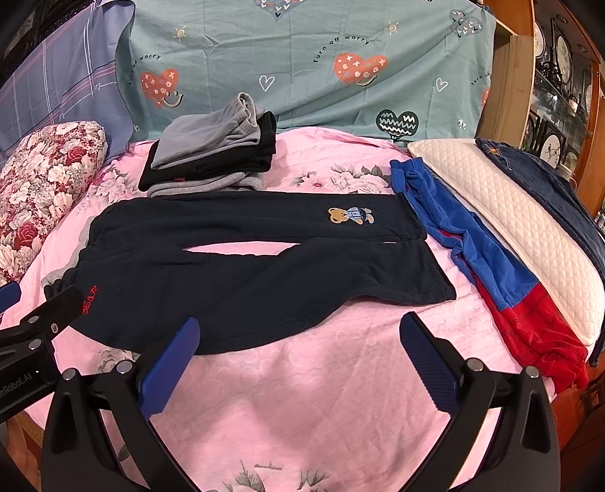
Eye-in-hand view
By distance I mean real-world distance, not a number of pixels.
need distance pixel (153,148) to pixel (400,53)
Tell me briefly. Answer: The distance from pixel (153,148) to pixel (400,53) is 69.5 cm.
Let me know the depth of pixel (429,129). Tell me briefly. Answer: The camera is separated from pixel (429,129) by 64.7 cm.
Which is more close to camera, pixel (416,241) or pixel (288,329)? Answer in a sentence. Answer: Measured from the camera, the closer of pixel (416,241) and pixel (288,329) is pixel (288,329).
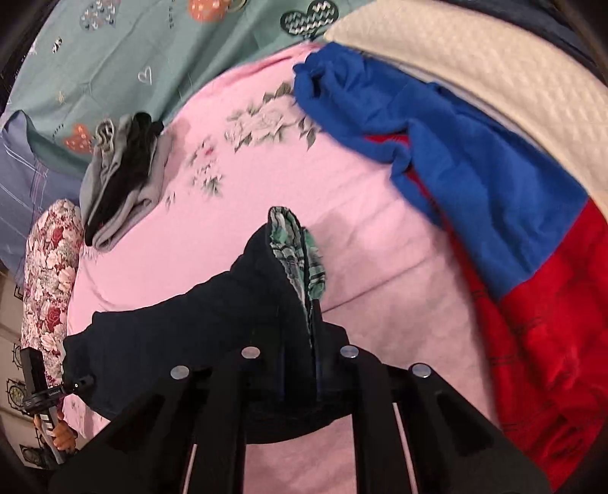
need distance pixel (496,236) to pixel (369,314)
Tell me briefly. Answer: The distance from pixel (496,236) to pixel (369,314) is 11.1 cm.
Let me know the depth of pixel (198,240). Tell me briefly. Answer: The camera is separated from pixel (198,240) by 27.1 cm.
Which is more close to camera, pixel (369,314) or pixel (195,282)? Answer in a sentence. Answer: Measured from the camera, the closer of pixel (369,314) and pixel (195,282) is pixel (369,314).
